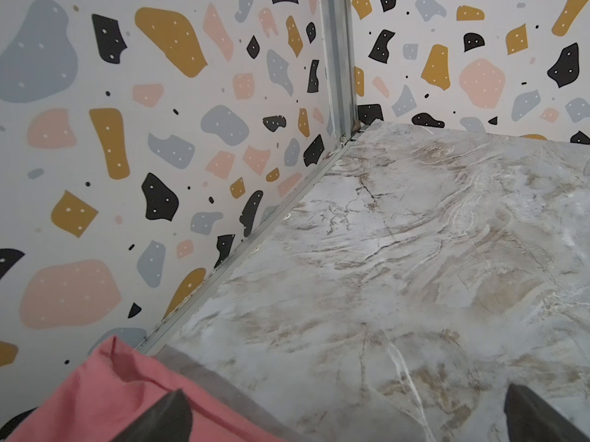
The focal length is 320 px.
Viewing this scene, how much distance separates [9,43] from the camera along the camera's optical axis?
0.22 metres

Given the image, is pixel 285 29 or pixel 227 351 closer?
pixel 227 351

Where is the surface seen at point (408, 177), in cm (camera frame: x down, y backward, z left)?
(-4.6, -35.3, -13.3)

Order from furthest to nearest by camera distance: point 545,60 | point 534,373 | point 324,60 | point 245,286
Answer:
point 324,60, point 545,60, point 245,286, point 534,373

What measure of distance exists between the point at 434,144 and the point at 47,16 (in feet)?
1.24

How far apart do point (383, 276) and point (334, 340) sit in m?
0.07

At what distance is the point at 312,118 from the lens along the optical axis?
0.47m

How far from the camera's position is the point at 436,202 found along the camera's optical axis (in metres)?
0.31

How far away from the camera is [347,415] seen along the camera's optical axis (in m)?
0.18

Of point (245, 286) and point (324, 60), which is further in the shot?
point (324, 60)

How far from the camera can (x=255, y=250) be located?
1.021ft

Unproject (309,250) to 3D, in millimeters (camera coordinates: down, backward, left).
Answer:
(26, -296, -15)

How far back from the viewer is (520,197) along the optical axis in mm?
289

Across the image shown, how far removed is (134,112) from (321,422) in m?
0.25

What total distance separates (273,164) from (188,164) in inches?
4.84

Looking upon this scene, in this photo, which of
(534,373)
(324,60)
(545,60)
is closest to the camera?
(534,373)

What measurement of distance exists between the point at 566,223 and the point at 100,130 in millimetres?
389

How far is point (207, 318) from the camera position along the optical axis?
262mm

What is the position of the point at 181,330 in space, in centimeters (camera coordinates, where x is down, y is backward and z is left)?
(7.8, -25.8, 8.2)

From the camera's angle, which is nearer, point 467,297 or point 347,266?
point 467,297

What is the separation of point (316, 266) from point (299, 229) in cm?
5.5

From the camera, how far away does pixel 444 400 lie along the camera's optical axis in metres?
0.17

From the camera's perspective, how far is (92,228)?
27.0 centimetres
